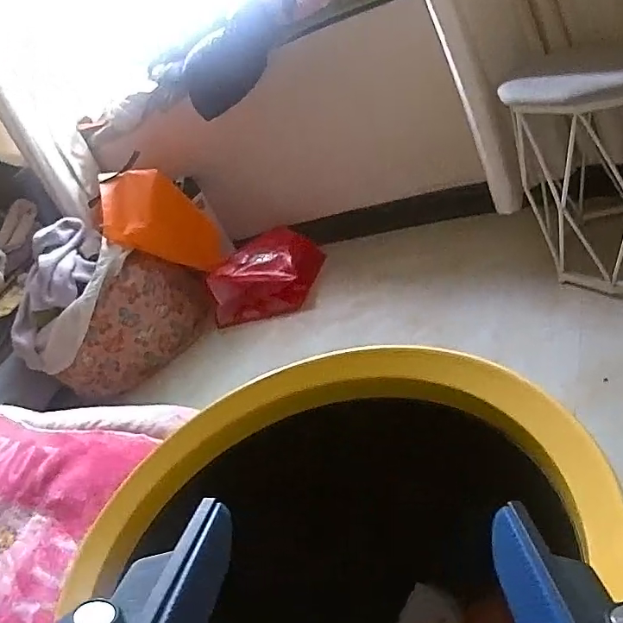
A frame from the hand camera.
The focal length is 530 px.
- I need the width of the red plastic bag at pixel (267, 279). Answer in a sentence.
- In reality, the red plastic bag at pixel (267, 279) is 1.2 feet wide.
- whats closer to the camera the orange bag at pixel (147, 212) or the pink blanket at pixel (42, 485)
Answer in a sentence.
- The orange bag at pixel (147, 212) and the pink blanket at pixel (42, 485) differ in depth, and the closer of them is the pink blanket.
